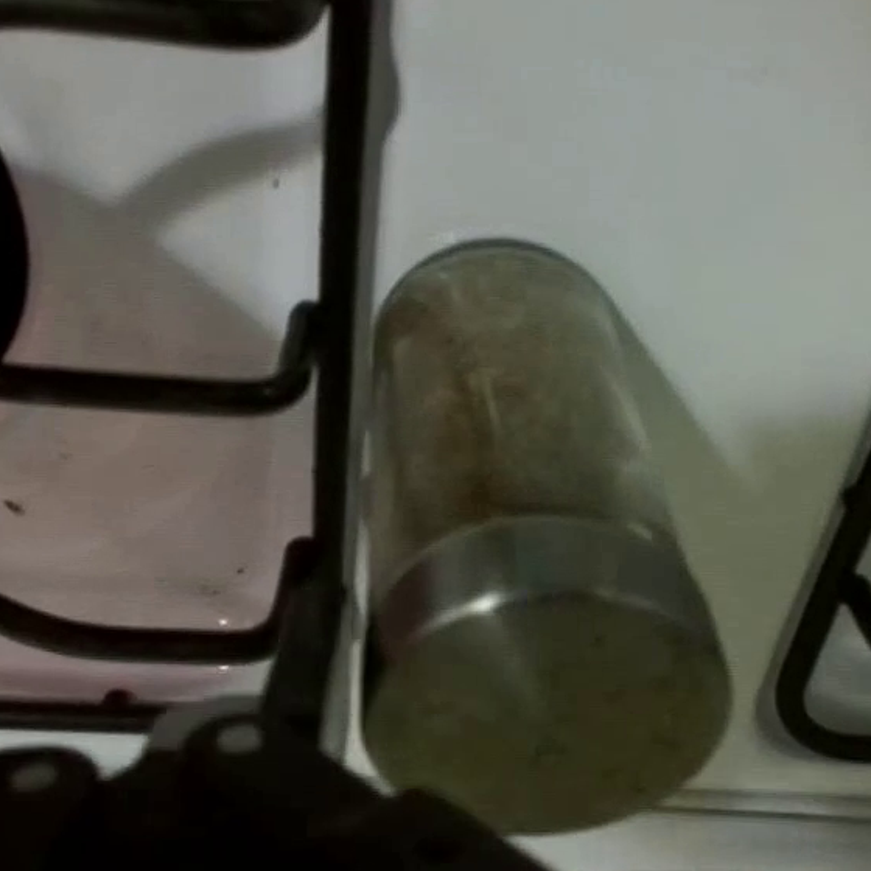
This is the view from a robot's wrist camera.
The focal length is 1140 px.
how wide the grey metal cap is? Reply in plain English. It's about 4.2 centimetres across.
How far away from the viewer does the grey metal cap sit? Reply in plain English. That's 13.4 centimetres.
